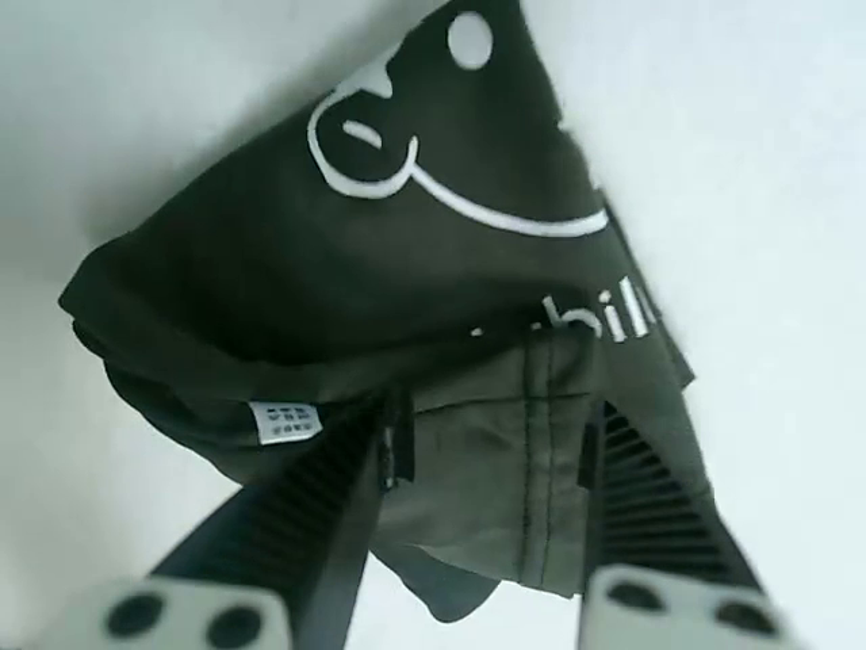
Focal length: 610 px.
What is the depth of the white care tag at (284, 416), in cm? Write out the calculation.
Real size ~ 1.1 cm
Edge pixels: (284, 402), (284, 442)
Size in pixels = 442 - 402 = 40 px
Distance from the camera = focal length * real size / size in pixels = 610 * 1.1 / 40 = 16.8 cm
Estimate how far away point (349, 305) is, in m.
0.17
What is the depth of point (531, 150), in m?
0.16
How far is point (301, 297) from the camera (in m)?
0.17
